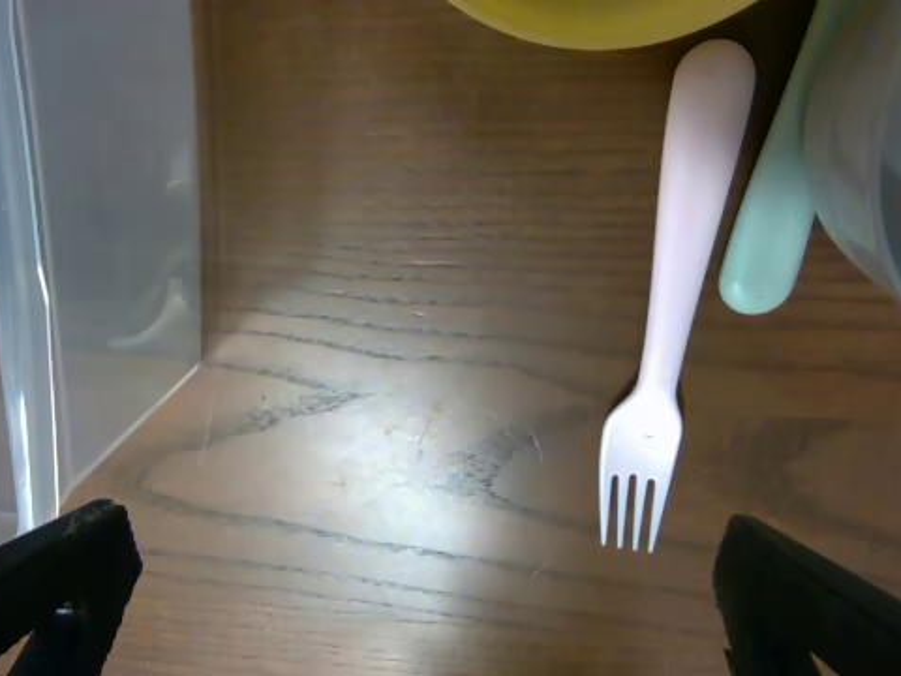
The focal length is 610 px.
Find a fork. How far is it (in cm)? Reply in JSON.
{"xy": [716, 72], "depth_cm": 16.5}
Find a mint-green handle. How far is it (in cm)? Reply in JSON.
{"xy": [770, 233], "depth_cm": 17.5}
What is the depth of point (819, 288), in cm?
18.5
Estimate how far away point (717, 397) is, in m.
0.200
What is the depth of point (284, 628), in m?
0.257
